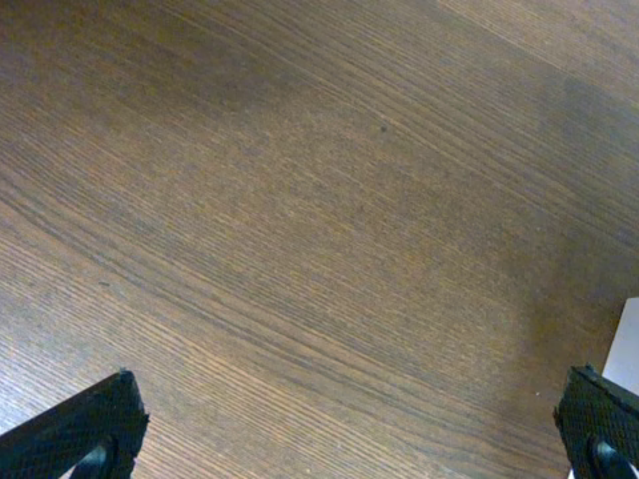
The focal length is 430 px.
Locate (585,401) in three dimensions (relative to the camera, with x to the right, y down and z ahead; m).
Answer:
(0.053, 0.032, 0.081)

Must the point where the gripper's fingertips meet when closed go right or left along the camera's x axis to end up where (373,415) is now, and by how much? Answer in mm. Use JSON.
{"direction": "right", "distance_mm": 24}

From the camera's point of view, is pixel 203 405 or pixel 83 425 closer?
pixel 83 425

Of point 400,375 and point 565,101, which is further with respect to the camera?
point 565,101

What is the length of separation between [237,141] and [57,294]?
0.14m

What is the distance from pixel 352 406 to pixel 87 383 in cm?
14.8

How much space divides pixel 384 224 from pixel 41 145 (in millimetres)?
215

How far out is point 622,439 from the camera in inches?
2.75

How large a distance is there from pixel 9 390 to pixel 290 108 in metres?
0.23

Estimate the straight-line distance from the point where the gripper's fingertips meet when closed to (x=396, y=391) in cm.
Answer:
16.8

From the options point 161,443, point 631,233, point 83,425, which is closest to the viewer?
point 83,425

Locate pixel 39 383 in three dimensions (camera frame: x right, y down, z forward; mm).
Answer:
(-153, 79, 247)

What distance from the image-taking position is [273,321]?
0.26m

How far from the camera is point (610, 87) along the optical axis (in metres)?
0.30

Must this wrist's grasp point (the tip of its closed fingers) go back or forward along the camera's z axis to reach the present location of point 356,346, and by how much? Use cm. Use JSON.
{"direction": "forward", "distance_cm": 16.0}

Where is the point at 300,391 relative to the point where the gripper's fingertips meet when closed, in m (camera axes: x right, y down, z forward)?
(-0.018, 0.053, 0.154)

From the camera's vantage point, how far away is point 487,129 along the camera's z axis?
28.7 centimetres

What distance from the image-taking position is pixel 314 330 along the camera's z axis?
0.840 ft

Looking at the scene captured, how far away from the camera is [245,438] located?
24.3 centimetres

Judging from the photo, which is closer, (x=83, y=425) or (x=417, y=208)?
(x=83, y=425)

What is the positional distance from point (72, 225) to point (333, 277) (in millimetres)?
157

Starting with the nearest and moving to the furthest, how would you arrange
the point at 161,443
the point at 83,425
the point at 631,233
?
the point at 83,425
the point at 161,443
the point at 631,233

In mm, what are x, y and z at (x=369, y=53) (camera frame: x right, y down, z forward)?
(35, -128, 296)

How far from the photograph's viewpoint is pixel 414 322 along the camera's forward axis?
258 mm

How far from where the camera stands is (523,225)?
10.73 inches

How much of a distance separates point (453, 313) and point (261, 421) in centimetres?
12.8

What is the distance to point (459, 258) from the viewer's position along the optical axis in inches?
10.51
